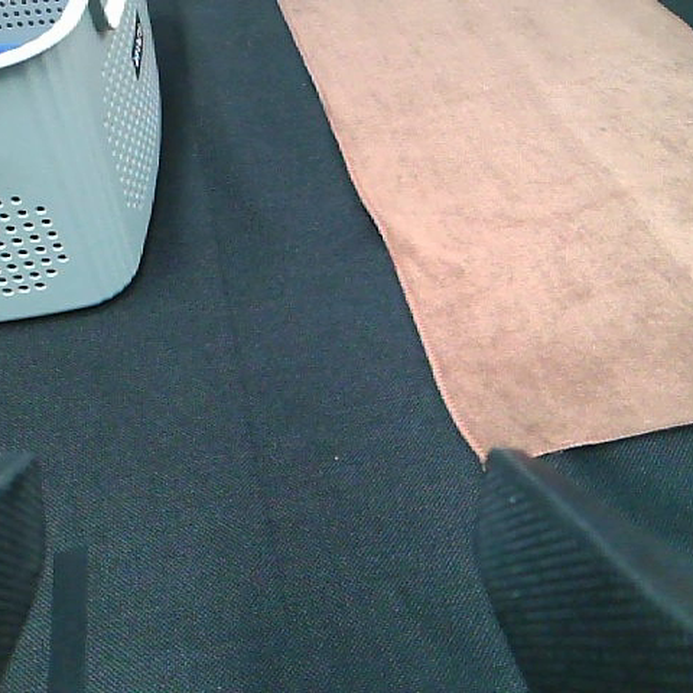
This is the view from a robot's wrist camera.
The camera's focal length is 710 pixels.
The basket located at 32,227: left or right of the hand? left
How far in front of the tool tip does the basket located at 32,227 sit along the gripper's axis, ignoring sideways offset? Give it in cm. 30.8
